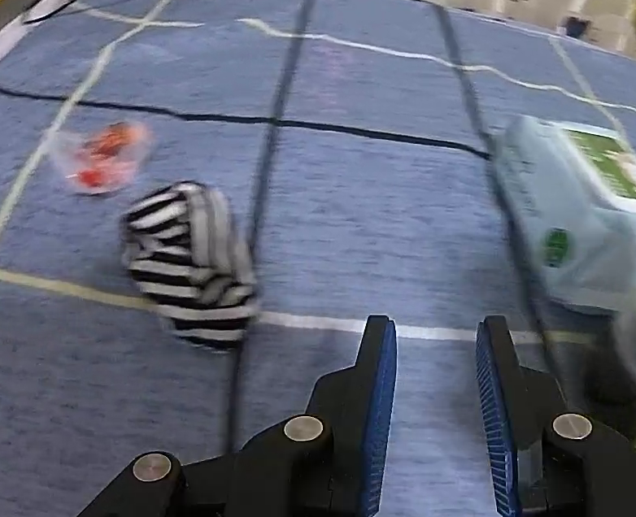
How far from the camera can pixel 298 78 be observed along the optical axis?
39.6 cm

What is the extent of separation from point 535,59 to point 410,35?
0.514ft

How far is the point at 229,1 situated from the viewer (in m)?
0.48

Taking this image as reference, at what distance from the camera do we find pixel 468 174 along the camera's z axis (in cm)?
34.3

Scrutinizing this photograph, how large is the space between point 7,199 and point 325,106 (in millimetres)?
244

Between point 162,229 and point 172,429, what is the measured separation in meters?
0.10

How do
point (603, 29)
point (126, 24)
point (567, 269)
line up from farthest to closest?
point (603, 29) → point (126, 24) → point (567, 269)

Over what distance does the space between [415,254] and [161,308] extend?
5.82 inches

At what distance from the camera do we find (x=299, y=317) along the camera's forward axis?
0.836ft

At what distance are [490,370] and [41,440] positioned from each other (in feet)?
0.65

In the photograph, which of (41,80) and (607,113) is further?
(607,113)

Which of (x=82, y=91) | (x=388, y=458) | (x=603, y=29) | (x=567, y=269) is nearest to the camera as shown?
(x=388, y=458)

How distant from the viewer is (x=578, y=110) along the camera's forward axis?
1.467 feet

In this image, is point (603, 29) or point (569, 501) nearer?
point (569, 501)

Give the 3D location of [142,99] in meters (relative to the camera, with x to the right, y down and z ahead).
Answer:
(-0.137, -0.114, 0.351)

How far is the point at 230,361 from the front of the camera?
234mm

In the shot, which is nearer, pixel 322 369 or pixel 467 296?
pixel 322 369

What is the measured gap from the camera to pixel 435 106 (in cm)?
40.3

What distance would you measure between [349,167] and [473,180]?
0.296 feet

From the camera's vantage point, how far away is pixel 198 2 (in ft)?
1.54

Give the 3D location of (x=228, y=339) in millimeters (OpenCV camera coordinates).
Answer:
(-43, 38, 233)

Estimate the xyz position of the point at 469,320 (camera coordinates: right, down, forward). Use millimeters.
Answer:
(82, 35, 265)

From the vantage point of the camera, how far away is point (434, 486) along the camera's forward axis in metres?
0.20
